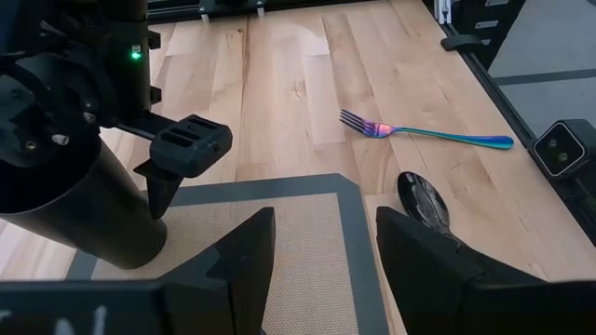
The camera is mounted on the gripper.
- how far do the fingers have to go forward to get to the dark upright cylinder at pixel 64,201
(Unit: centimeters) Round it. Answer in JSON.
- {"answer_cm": 8}
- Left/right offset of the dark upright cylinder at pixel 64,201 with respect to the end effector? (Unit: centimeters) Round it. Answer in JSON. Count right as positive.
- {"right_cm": -16}
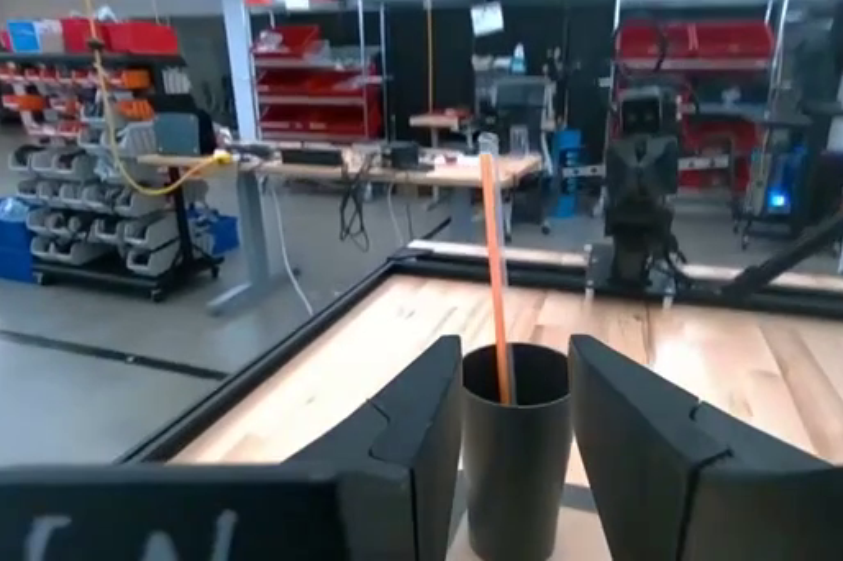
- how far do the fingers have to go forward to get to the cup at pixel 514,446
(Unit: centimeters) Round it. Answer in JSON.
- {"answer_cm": 15}
